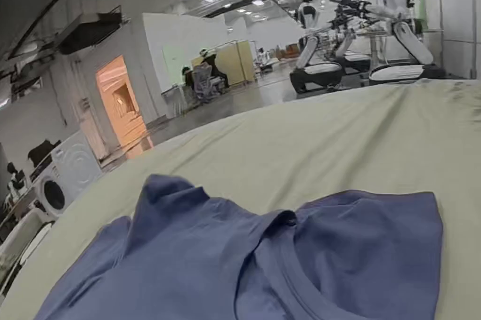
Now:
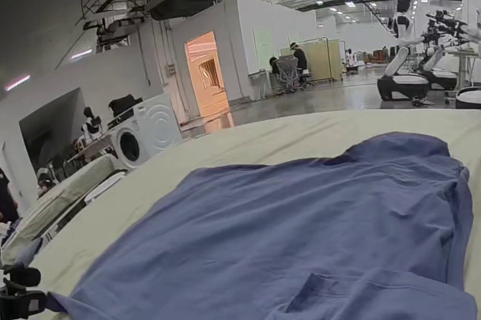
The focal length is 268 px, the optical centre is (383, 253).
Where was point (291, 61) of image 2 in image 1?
[205, 69]
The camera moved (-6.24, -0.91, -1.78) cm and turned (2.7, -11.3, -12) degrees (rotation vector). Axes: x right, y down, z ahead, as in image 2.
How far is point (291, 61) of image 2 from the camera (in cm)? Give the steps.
In image 1: (205, 69)
Lens distortion: too large to triangulate
Estimated depth ≈ 533.6 cm
